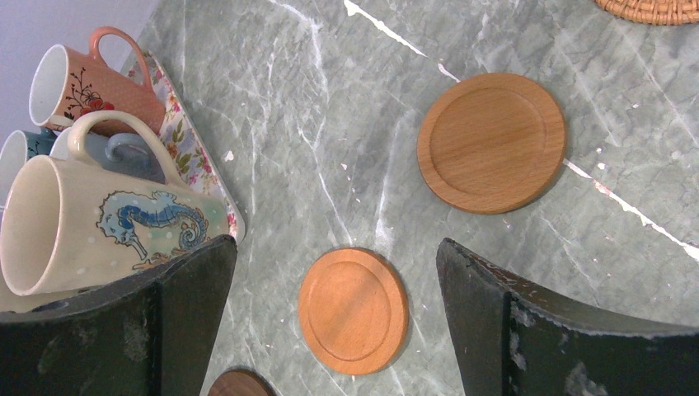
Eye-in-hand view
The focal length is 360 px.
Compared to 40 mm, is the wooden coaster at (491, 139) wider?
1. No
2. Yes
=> 2.
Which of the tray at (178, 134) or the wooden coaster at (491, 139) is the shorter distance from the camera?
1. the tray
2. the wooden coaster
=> 2.
